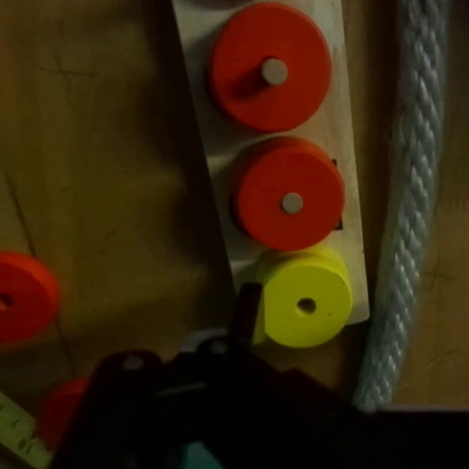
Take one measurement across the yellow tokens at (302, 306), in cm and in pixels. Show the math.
Real size ≈ 3.8 cm
Opposite edges: (302, 348), (304, 251)
Size in pixels = √((304 - 302)² + (348 - 251)²) = 97 px
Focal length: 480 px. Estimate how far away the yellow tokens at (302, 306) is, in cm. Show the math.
Distance from the camera = focal length × real size / size in pixels = 480 × 3.8 / 97 = 18.8 cm
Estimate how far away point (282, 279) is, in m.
0.171
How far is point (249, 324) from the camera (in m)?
0.128
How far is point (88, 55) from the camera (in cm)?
16.3
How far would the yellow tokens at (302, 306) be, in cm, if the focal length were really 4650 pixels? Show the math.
Distance from the camera = focal length × real size / size in pixels = 4650 × 3.8 / 97 = 182.2 cm
